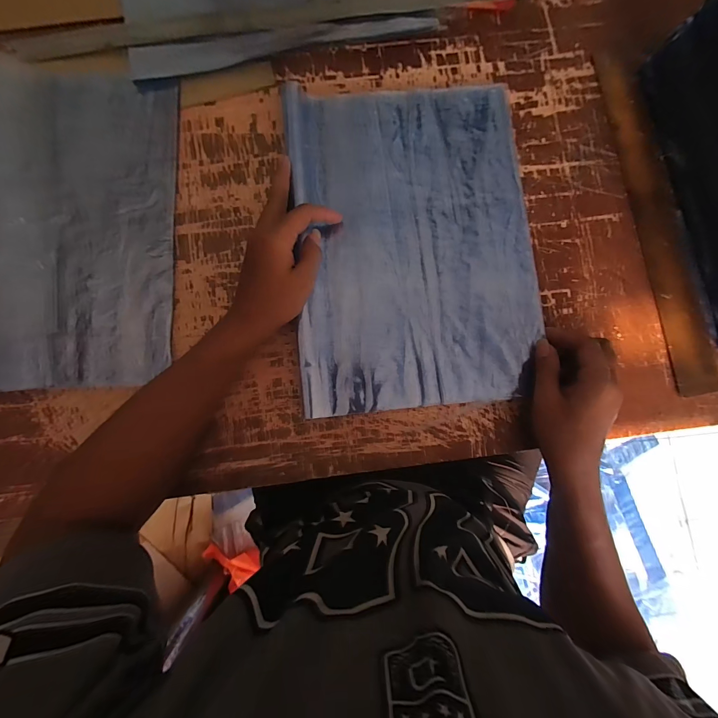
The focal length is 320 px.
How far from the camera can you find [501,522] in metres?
0.51

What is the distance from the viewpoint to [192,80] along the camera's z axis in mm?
390

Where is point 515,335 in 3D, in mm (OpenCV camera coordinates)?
(177, -27, 365)

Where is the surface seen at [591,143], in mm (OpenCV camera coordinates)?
(286, -265, 398)

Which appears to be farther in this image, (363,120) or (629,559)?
(629,559)

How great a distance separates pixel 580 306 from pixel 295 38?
47.3 cm

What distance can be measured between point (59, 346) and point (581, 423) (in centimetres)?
54.6

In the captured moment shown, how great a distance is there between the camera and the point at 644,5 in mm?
450

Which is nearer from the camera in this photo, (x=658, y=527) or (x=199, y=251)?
(x=199, y=251)

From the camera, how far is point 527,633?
0.22 metres

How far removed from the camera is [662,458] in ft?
4.08

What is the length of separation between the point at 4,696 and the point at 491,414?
0.41 meters

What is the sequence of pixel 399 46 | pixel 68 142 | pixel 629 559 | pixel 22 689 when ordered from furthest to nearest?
pixel 629 559
pixel 399 46
pixel 68 142
pixel 22 689

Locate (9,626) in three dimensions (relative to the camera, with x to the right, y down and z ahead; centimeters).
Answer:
(-21.9, 16.7, 20.2)

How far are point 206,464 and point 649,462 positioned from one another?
161.6cm

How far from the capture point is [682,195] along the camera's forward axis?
38.2 centimetres

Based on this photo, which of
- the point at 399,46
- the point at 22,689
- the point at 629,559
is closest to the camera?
the point at 22,689

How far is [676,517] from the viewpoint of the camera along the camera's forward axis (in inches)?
49.36

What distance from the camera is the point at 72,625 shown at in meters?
0.21

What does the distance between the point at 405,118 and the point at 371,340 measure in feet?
0.88

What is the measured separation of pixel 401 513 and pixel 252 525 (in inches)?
11.70

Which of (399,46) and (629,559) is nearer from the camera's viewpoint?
(399,46)

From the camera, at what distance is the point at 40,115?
1.156ft
